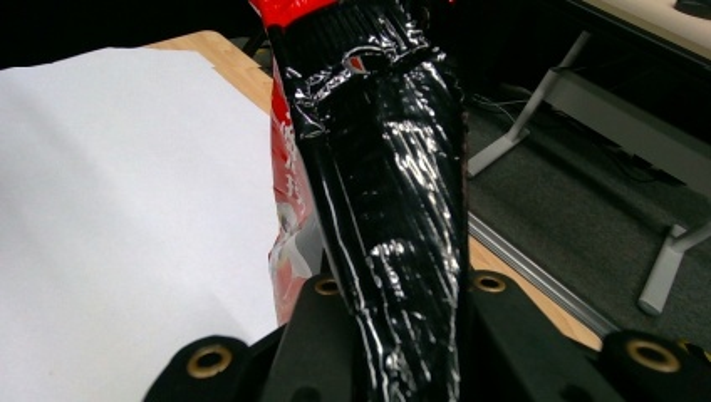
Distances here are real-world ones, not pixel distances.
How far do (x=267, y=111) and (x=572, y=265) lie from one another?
1277mm

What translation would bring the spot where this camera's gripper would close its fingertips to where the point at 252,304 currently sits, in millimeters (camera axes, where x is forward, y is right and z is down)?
(239, -108, 93)

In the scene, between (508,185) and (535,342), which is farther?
(508,185)

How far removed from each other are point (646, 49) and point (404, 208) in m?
1.16

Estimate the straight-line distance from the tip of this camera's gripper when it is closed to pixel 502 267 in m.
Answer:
0.38

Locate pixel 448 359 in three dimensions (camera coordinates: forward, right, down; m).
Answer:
(0.061, 0.016, 0.026)

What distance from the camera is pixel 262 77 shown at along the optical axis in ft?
1.89

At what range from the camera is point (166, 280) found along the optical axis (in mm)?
350

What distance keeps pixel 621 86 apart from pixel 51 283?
1774mm

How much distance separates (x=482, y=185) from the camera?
4.921ft

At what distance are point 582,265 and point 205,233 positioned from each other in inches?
54.85

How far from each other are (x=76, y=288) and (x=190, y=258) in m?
0.10

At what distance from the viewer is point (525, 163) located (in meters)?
1.64

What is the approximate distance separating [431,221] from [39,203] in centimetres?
45.9

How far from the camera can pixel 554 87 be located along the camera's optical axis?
1.46 meters

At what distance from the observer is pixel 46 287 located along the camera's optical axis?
0.33 meters

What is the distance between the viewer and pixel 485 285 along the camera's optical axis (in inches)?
3.13

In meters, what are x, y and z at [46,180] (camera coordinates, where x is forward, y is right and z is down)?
(0.393, -0.335, -0.022)

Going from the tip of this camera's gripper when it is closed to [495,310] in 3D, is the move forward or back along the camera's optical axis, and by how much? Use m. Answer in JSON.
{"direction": "back", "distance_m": 0.043}

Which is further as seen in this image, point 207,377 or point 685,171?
point 685,171

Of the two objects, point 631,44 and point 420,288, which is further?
point 631,44

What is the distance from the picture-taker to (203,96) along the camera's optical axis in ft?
1.71

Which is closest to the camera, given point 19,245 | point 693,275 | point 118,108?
point 19,245

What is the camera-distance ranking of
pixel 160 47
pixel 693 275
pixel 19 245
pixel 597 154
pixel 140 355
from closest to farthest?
pixel 140 355, pixel 19 245, pixel 160 47, pixel 693 275, pixel 597 154

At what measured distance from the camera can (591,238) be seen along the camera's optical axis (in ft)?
4.68

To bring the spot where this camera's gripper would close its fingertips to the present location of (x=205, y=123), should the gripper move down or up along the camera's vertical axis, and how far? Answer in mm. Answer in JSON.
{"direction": "up", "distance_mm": 111}

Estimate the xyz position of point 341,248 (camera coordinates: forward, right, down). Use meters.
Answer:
(0.067, -0.003, 0.009)
